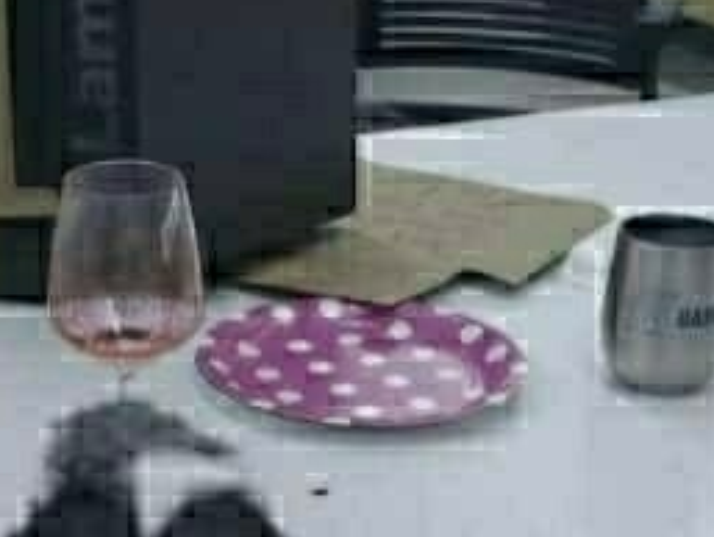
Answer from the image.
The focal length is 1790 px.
The 3D distance between the surface at (259, 112) and the surface at (398, 190) comes to 0.23 m.
The actual distance between the surface at (454, 326) and the surface at (248, 196) is close to 0.18 m.
The camera is separated from the surface at (198, 223) by 1.24 m.
The segment joining the surface at (279, 79) and the surface at (626, 196) has a length of 0.37 m.
The range from the camera to the surface at (398, 190) is 1.48 m.
Of the surface at (626, 196) and the surface at (248, 196), the camera is farther from the surface at (626, 196).
Judging by eye, the surface at (259, 112) is 1.28 m from the camera.
The surface at (279, 79) appears at a camera distance of 1.29 m.
